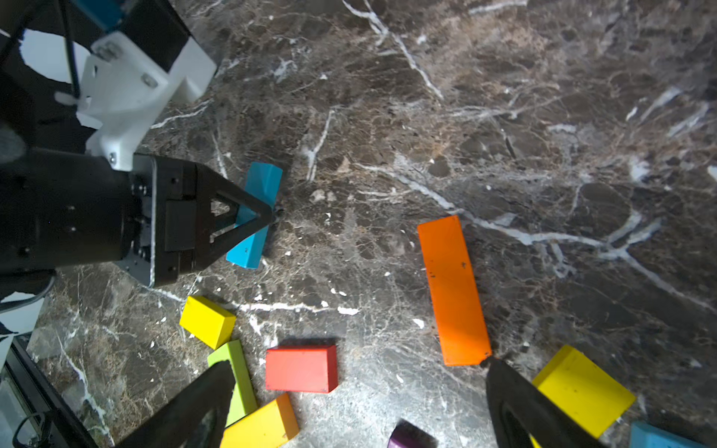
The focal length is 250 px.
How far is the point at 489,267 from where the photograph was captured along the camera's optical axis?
173 mm

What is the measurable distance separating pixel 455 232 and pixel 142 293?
1.249 feet

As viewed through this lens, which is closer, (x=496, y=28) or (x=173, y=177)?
(x=173, y=177)

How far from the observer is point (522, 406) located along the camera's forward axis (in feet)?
0.237

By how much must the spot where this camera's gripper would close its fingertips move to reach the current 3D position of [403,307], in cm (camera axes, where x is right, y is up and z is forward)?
(3.6, -0.4, 9.6)

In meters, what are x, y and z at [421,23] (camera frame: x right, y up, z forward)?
(0.061, 0.175, 0.229)

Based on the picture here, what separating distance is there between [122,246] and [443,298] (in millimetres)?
195

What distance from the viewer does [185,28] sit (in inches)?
6.15

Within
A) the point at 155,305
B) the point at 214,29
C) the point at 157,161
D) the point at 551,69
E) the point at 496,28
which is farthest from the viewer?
the point at 214,29

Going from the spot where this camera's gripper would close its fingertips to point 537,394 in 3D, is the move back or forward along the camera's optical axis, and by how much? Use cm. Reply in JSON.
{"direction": "back", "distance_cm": 2.3}

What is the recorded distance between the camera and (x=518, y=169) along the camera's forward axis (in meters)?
0.176

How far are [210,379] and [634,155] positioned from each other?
245mm

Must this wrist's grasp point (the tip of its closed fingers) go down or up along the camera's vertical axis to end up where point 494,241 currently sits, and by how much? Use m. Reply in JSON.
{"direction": "up", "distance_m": 0.043}

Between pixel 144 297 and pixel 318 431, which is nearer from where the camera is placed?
pixel 318 431

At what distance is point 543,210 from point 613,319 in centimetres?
6.8

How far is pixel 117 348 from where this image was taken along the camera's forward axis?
323 mm

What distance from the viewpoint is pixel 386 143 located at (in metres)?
0.221

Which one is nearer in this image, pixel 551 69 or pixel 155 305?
pixel 551 69

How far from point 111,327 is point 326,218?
34.5 centimetres

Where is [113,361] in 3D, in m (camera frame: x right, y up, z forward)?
(-0.311, -0.157, 0.322)

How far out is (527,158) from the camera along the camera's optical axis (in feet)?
0.575

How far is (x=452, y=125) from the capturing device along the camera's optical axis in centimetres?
20.1

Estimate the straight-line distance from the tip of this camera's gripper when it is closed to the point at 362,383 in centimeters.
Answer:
11.5

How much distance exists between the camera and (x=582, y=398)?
13.2 cm

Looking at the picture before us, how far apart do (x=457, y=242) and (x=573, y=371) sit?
87mm

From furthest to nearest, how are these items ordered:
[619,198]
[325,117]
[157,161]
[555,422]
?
1. [325,117]
2. [619,198]
3. [157,161]
4. [555,422]

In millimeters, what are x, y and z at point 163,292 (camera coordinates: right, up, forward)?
(-234, -71, 307)
